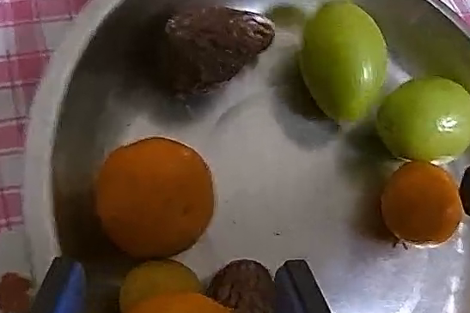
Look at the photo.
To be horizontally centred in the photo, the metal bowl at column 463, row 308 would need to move left.
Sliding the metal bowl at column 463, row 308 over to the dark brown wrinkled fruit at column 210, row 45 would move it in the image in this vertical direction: up.
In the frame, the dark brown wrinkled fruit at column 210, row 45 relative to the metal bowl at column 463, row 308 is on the left.
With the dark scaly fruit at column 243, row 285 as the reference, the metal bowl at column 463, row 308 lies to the right in the picture.
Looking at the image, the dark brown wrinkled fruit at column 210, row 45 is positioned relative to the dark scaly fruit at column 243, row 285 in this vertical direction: up.
